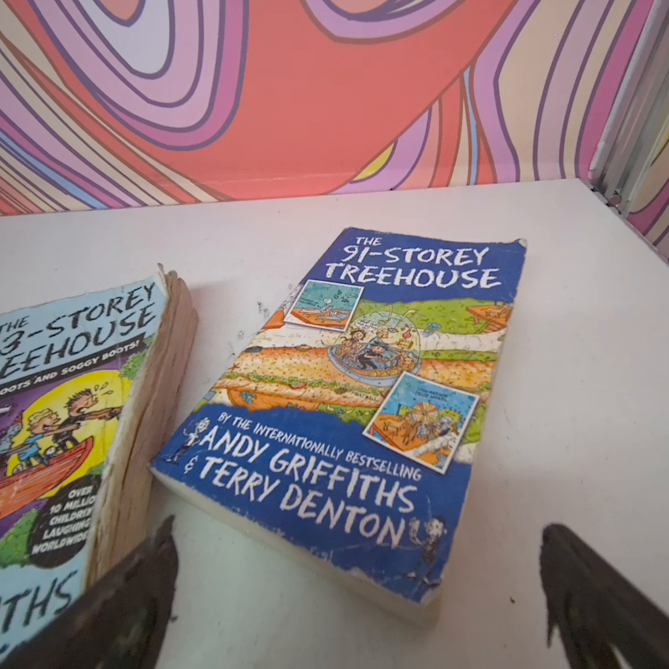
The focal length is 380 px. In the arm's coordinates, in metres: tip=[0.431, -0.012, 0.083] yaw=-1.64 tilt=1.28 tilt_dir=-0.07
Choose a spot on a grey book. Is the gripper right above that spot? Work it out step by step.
Grey book: pixel (17, 432)
Spot straight below the gripper: (370, 622)
Offset right in the image ≈ -0.169 m
Offset up in the image ≈ 0.065 m
Image right, in the arm's axes = (cos(yaw), sin(yaw)) = (cos(-1.64), sin(-1.64)) = (-0.069, -0.998)
Image up, in the arm's axes = (-sin(yaw), cos(yaw)) = (0.998, -0.069)
Move = offset right × image right + offset up × image up = -0.169 × (-0.069, -0.998) + 0.065 × (0.998, -0.069) = (0.077, 0.164) m
Goal = tip + move = (0.431, -0.012) + (0.077, 0.164) = (0.508, 0.152) m
Length of the move = √(0.077² + 0.164²) = 0.181 m
Lined up (within 0.02 m)? 0.181 ≥ 0.02, so no
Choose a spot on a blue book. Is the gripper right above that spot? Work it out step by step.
Blue book: pixel (354, 404)
Spot straight below the gripper: (370, 622)
Offset right in the image ≈ -0.008 m
Offset up in the image ≈ 0.075 m
Image right, in the arm's axes = (cos(yaw), sin(yaw)) = (cos(-1.64), sin(-1.64)) = (-0.069, -0.998)
Image up, in the arm's axes = (-sin(yaw), cos(yaw)) = (0.998, -0.069)
Move = offset right × image right + offset up × image up = -0.008 × (-0.069, -0.998) + 0.075 × (0.998, -0.069) = (0.075, 0.003) m
Goal = tip + move = (0.431, -0.012) + (0.075, 0.003) = (0.506, -0.009) m
Length of the move = √(0.075² + 0.003²) = 0.075 m
Lined up (within 0.02 m)? 0.075 ≥ 0.02, so no
